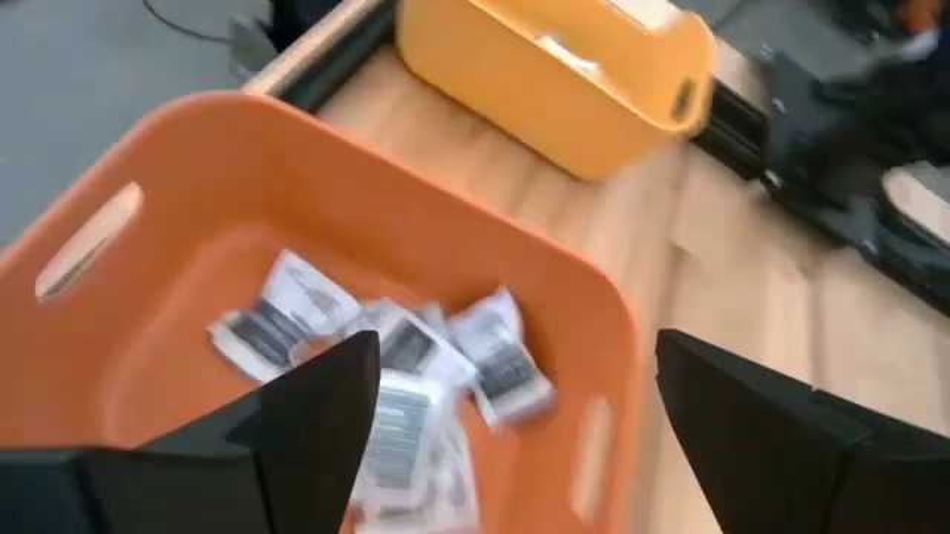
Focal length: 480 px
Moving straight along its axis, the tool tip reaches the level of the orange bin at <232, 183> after 10.5 centimeters.
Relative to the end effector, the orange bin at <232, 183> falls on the left.
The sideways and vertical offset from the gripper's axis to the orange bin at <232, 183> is 11.5 centimeters to the left and 2.2 centimeters up.
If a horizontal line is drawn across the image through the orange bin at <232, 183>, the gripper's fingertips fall below it.
